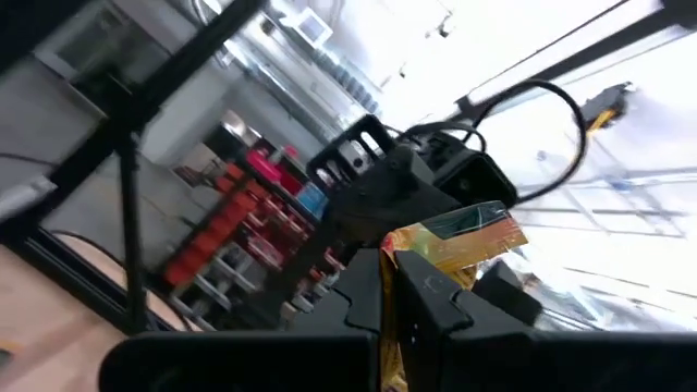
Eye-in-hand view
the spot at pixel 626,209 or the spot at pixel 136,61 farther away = spot at pixel 136,61
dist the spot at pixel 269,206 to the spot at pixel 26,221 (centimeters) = 193
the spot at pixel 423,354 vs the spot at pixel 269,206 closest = spot at pixel 423,354
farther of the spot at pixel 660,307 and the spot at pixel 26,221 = spot at pixel 660,307
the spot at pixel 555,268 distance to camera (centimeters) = 425
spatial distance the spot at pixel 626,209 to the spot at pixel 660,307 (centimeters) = 138
